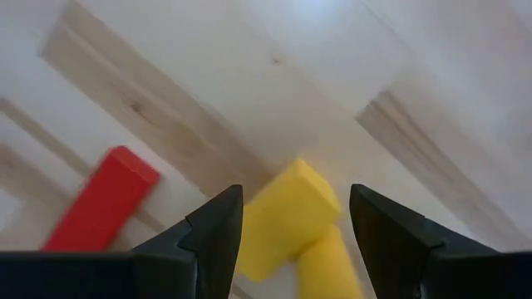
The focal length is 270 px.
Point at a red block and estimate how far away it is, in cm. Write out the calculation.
Location: (125, 178)
Endpoints: (79, 195), (120, 226)
Span in pixels = √((120 - 79)² + (226 - 195)²) = 51 px
True span ≈ 2.9 cm
Depth = focal length × true span / span in pixels = 270 × 2.9 / 51 = 15.4 cm
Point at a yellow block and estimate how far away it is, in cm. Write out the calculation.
Location: (293, 210)
Endpoints: (255, 196), (303, 248)
Span in pixels = √((303 - 255)² + (248 - 196)²) = 71 px
True span ≈ 3.5 cm
Depth = focal length × true span / span in pixels = 270 × 3.5 / 71 = 13.3 cm
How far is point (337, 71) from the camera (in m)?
0.137
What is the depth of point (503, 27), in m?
0.127
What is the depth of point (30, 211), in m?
0.171
